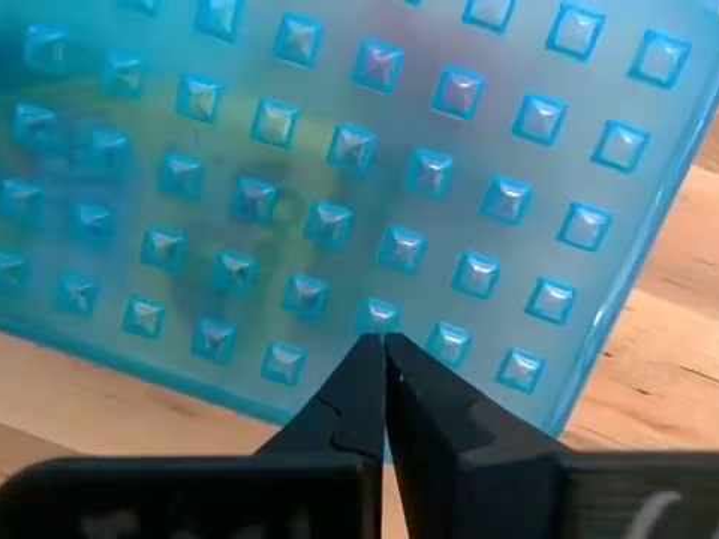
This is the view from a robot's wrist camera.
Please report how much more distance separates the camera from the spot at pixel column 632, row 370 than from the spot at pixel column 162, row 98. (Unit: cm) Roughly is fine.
3 cm

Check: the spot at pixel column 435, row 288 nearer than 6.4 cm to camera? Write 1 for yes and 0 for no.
0

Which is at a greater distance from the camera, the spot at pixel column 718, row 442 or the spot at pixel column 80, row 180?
The spot at pixel column 718, row 442

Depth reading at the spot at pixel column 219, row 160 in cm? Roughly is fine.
14 cm

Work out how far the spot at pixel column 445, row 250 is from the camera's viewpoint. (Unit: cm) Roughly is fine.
15 cm

